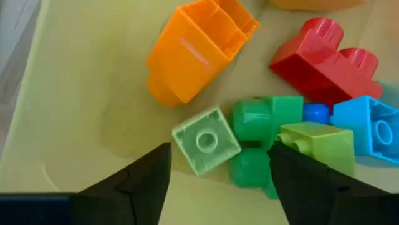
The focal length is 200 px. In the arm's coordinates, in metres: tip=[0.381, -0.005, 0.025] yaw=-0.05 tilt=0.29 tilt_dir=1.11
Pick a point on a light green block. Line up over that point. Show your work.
Light green block: pixel (205, 140)
Where the gripper would land: (215, 144)
Error right in the picture ≈ -0.005 m
Error up in the picture ≈ 0.002 m
Picture right, in the arm's axes = (cos(yaw), sin(yaw)) = (cos(-0.05), sin(-0.05)) = (0.999, -0.050)
Picture up, in the arm's axes = (-sin(yaw), cos(yaw)) = (0.050, 0.999)
Move = error right × picture right + error up × picture up = -0.005 × (0.999, -0.050) + 0.002 × (0.050, 0.999) = (-0.005, 0.002) m
Goal = tip + move = (0.381, -0.005) + (-0.005, 0.002) = (0.376, -0.003) m
Length of the move = √((-0.005)² + 0.002²) = 0.005 m
Lined up already (within 0.02 m)? 0.005 < 0.02, so yes
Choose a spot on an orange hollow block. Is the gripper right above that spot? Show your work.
Orange hollow block: pixel (199, 46)
Where the gripper would land: (215, 144)
Error right in the picture ≈ -0.013 m
Error up in the picture ≈ 0.050 m
Picture right, in the arm's axes = (cos(yaw), sin(yaw)) = (cos(-0.05), sin(-0.05)) = (0.999, -0.050)
Picture up, in the arm's axes = (-sin(yaw), cos(yaw)) = (0.050, 0.999)
Move = error right × picture right + error up × picture up = -0.013 × (0.999, -0.050) + 0.050 × (0.050, 0.999) = (-0.010, 0.051) m
Goal = tip + move = (0.381, -0.005) + (-0.010, 0.051) = (0.371, 0.046) m
Length of the move = √((-0.010)² + 0.051²) = 0.052 m
Lined up (within 0.02 m)? 0.052 ≥ 0.02, so no
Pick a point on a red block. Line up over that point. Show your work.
Red block: pixel (321, 59)
Where the gripper would land: (215, 144)
Error right in the picture ≈ 0.062 m
Error up in the picture ≈ 0.050 m
Picture right, in the arm's axes = (cos(yaw), sin(yaw)) = (cos(-0.05), sin(-0.05)) = (0.999, -0.050)
Picture up, in the arm's axes = (-sin(yaw), cos(yaw)) = (0.050, 0.999)
Move = error right × picture right + error up × picture up = 0.062 × (0.999, -0.050) + 0.050 × (0.050, 0.999) = (0.064, 0.047) m
Goal = tip + move = (0.381, -0.005) + (0.064, 0.047) = (0.445, 0.042) m
Length of the move = √(0.064² + 0.047²) = 0.079 m
Lined up already (within 0.02 m)? 0.079 ≥ 0.02, so no
